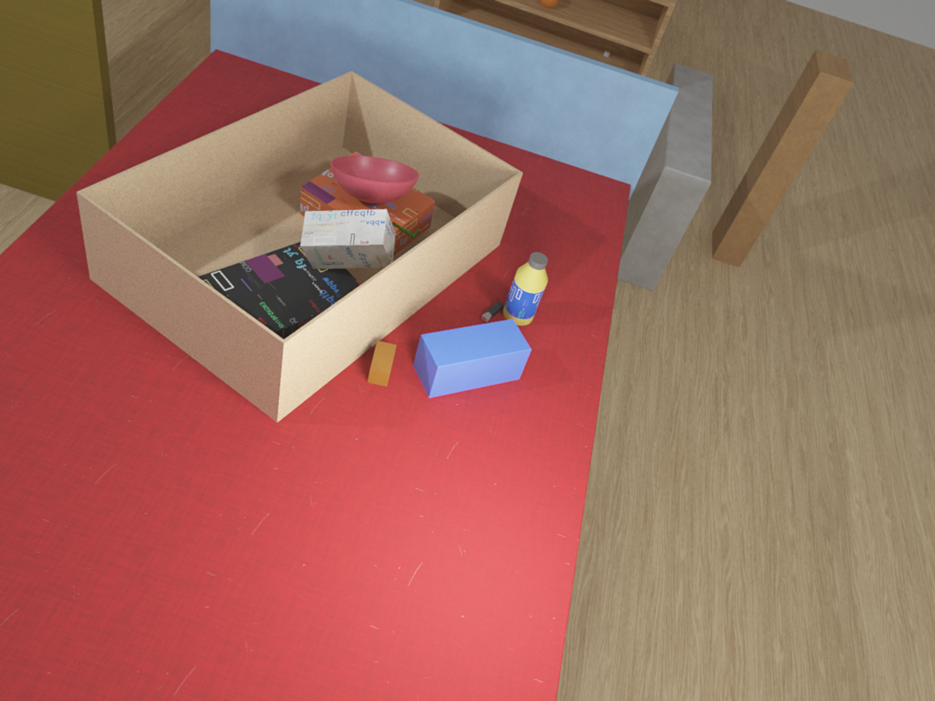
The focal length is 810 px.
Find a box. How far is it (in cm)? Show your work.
Position in the image: (471, 357)
Opposite edges: (414, 368), (527, 345)
Size in pixels = √((527 - 414)² + (368 - 345)²) = 115 px
Physical size ≈ 18.2 cm
Distance from the camera = focal length · physical size / size in pixels = 810 · 18.2 / 115 = 128.2 cm
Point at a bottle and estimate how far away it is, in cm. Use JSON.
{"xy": [527, 290], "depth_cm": 136.2}
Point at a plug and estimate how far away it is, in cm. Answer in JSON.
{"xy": [492, 311], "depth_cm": 141.3}
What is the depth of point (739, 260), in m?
3.020
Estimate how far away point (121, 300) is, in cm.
125.0
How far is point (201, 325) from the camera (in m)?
1.150
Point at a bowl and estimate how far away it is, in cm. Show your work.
Position in the image: (373, 173)
Opposite edges: (332, 173), (413, 186)
Size in pixels = √((413 - 332)² + (186 - 173)²) = 82 px
Physical size ≈ 13.7 cm
Distance from the camera = focal length · physical size / size in pixels = 810 · 13.7 / 82 = 135.3 cm
